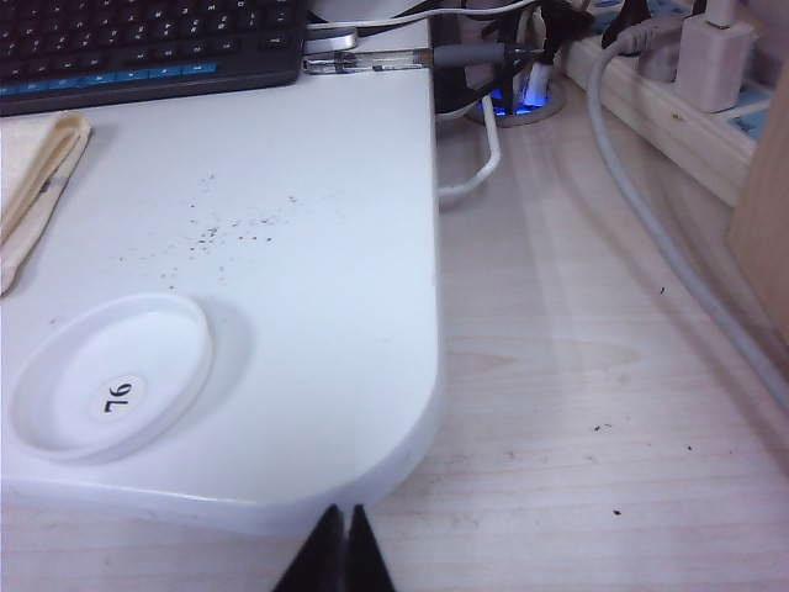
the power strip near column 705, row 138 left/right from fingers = 165 mm right
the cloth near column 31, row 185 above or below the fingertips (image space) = above
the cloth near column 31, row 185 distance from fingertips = 270 mm
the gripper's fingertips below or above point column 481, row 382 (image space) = below
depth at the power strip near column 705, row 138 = 298 mm
